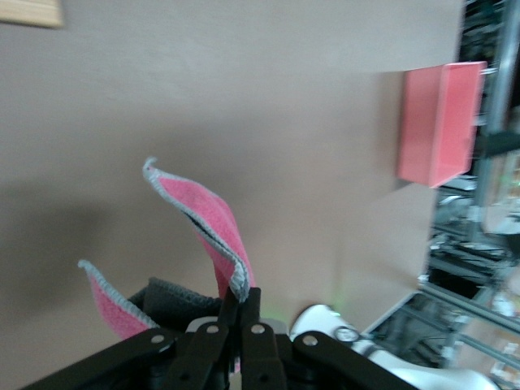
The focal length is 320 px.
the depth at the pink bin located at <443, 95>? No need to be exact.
79 centimetres from the camera.
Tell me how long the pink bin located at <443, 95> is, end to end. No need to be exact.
Probably 32 centimetres.
